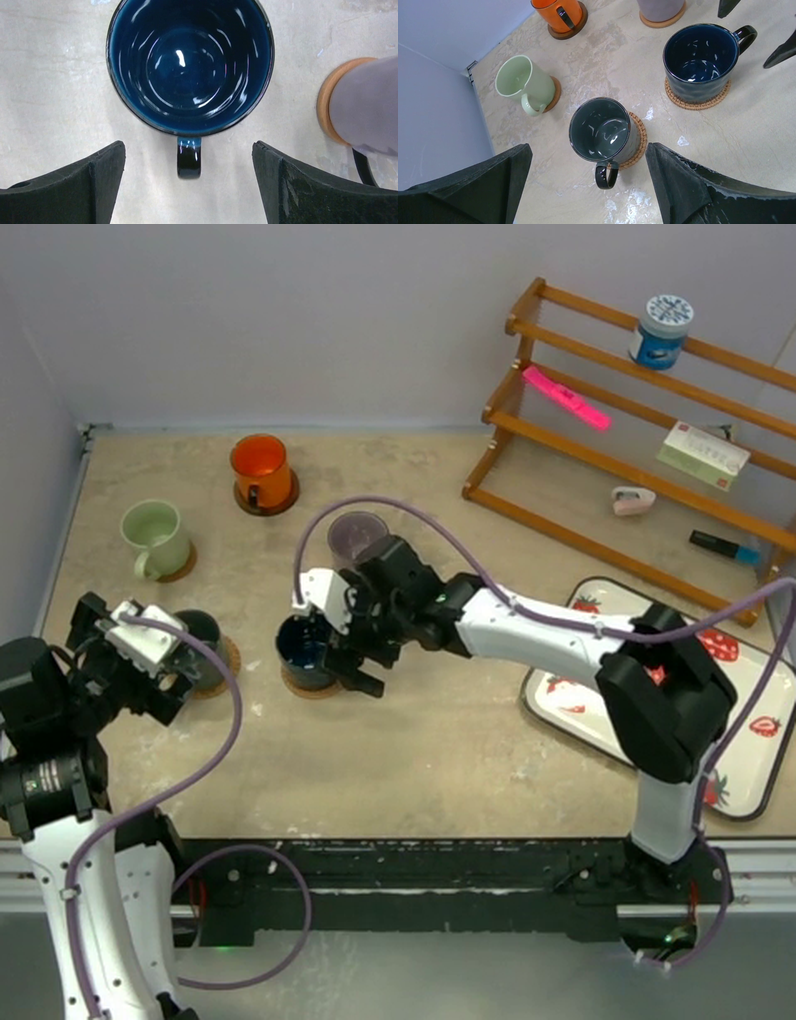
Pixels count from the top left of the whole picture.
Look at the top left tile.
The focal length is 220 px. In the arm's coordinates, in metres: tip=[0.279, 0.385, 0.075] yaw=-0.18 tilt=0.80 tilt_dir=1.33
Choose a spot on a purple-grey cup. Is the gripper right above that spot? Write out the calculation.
Purple-grey cup: pixel (369, 104)
Where the gripper would land: (188, 144)
Offset right in the picture: about 0.138 m
Offset up in the picture: about 0.027 m
Picture right, in the arm's axes = (cos(yaw), sin(yaw)) = (cos(-0.18), sin(-0.18)) = (0.984, -0.179)
Picture up, in the arm's axes = (-sin(yaw), cos(yaw)) = (0.179, 0.984)
Move = offset right * picture right + offset up * picture up = 0.138 * (0.984, -0.179) + 0.027 * (0.179, 0.984) = (0.141, 0.002) m
Goal = tip + move = (0.279, 0.385) + (0.141, 0.002) = (0.420, 0.387) m
Length of the move = sqrt(0.141^2 + 0.002^2) = 0.141 m
Lined up (within 0.02 m)? 0.141 >= 0.02, so no
